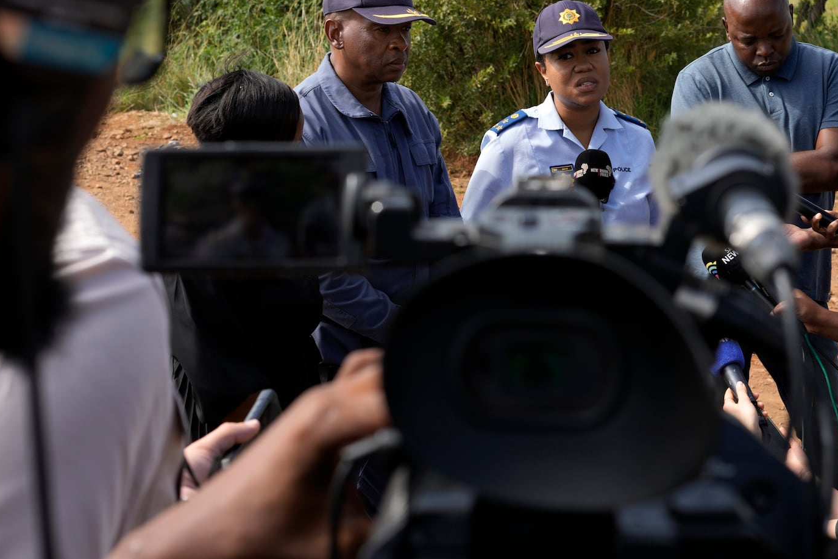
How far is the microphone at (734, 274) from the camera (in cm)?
308.0
